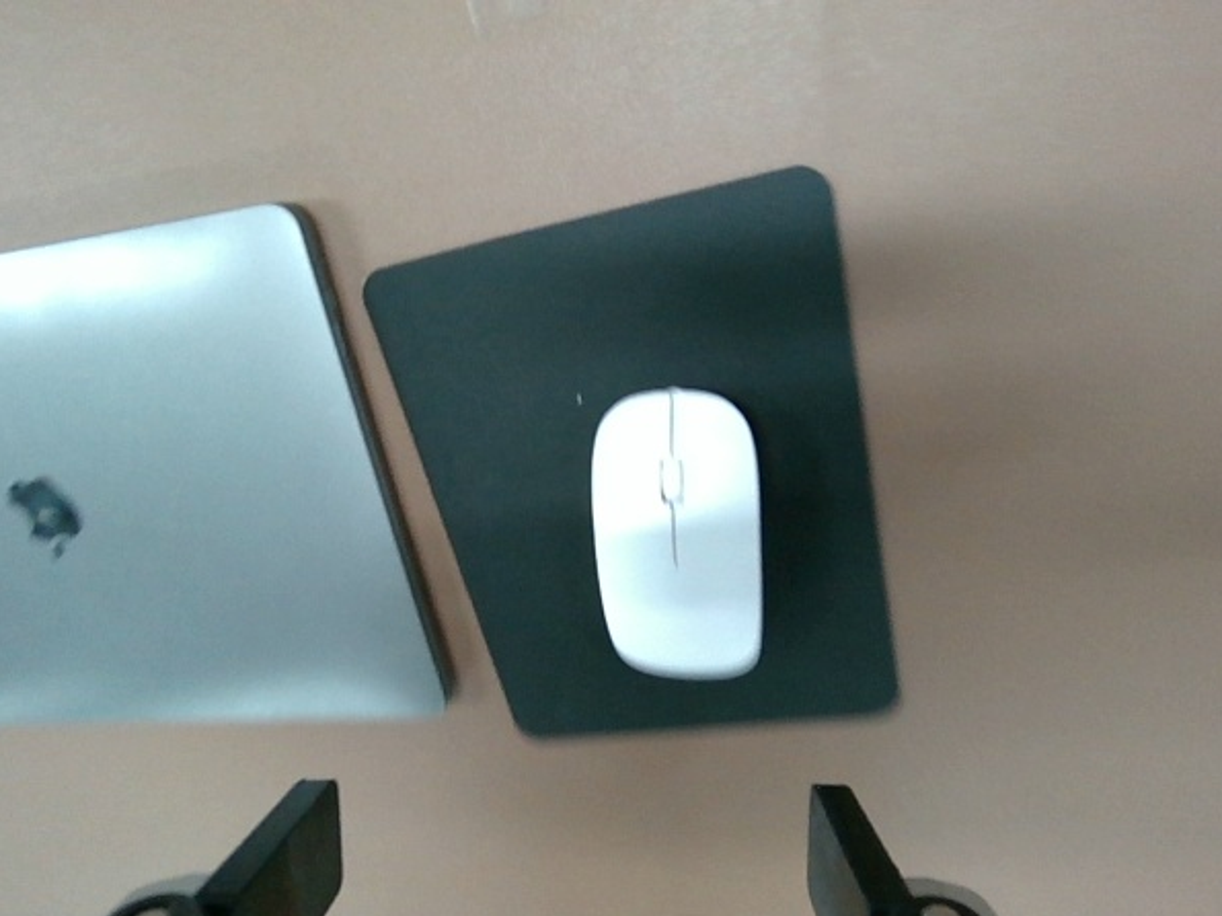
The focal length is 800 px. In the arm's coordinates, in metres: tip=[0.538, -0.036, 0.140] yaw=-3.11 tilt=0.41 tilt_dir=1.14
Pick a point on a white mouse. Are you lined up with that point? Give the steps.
White mouse: pixel (676, 502)
Spot straight below the gripper: (664, 524)
Offset right in the image ≈ 0.004 m
Offset up in the image ≈ 0.008 m
Image right, in the arm's axes = (cos(yaw), sin(yaw)) = (cos(-3.11), sin(-3.11)) = (-1.000, -0.032)
Image up, in the arm's axes = (-sin(yaw), cos(yaw)) = (0.032, -1.000)
Move = offset right · image right + offset up · image up = 0.004 · (-1.000, -0.032) + 0.008 · (0.032, -1.000) = (-0.004, -0.008) m
New position = tip + move = (0.538, -0.036) + (-0.004, -0.008) = (0.534, -0.044) m
Length of the move = √((-0.004)² + (-0.008)²) = 0.009 m
Lined up (within 0.02 m)? 0.009 < 0.02, so yes
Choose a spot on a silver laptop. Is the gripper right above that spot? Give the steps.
Silver laptop: pixel (183, 545)
Spot straight below the gripper: (664, 524)
Offset right in the image ≈ -0.199 m
Offset up in the image ≈ -0.027 m
Image right, in the arm's axes = (cos(yaw), sin(yaw)) = (cos(-3.11), sin(-3.11)) = (-1.000, -0.032)
Image up, in the arm's axes = (-sin(yaw), cos(yaw)) = (0.032, -1.000)
Move = offset right · image right + offset up · image up = -0.199 · (-1.000, -0.032) + (-0.027) · (0.032, -1.000) = (0.198, 0.033) m
New position = tip + move = (0.538, -0.036) + (0.198, 0.033) = (0.736, -0.003) m
Length of the move = √(0.198² + 0.033²) = 0.201 m
Lined up (within 0.02 m)? 0.201 ≥ 0.02, so no
